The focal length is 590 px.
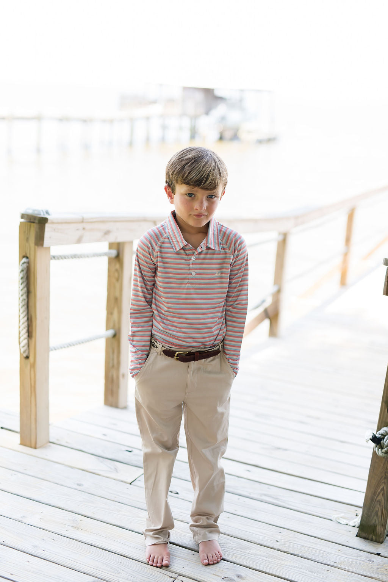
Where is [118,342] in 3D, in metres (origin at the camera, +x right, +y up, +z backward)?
(-0.30, -0.21, -2.38)

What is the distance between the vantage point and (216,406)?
1.49m

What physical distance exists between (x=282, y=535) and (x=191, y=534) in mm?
255

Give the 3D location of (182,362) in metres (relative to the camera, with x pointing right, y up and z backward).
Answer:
(-0.03, -0.18, -1.47)

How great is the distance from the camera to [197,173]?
53.0 inches

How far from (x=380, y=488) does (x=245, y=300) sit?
662 mm

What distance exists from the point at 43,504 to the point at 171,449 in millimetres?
457

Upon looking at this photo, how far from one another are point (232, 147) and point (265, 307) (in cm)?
3235

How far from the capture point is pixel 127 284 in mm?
2344

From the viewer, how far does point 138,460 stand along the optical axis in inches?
78.9

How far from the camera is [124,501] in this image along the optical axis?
176 centimetres

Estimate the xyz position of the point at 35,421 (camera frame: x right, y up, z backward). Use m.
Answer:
(-0.54, -0.45, -2.02)

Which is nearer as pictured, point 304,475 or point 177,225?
point 177,225

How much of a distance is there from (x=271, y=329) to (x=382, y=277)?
76.5 inches

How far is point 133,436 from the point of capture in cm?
219

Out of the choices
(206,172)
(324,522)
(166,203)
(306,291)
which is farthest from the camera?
(166,203)

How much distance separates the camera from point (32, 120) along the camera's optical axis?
1950cm

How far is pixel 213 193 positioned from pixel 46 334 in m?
0.91

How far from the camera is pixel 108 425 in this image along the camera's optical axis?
7.46ft

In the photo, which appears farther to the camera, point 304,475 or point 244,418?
point 244,418

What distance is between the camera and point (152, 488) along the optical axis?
154 cm

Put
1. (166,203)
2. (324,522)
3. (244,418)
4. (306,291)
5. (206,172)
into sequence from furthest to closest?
(166,203) → (306,291) → (244,418) → (324,522) → (206,172)

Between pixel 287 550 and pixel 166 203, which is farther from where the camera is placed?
pixel 166 203
